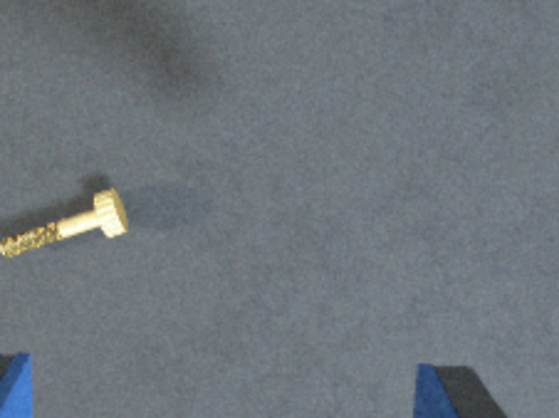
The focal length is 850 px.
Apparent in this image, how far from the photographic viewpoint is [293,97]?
8.81 inches

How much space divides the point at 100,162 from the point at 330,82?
0.065 metres

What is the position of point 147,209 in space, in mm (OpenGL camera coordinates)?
(-36, 0, -229)

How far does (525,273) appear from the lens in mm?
238

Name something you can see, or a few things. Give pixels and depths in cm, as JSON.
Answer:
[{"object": "bolt", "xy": [72, 226], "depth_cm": 22.0}]

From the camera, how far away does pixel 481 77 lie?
0.225 metres

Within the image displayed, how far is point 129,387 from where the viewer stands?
0.788 feet

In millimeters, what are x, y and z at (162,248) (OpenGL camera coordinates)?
(-32, -11, -232)

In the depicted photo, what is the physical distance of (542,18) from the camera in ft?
0.730

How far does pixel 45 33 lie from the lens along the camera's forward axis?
0.217m

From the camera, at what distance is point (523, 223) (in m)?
0.235

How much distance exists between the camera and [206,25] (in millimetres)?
218
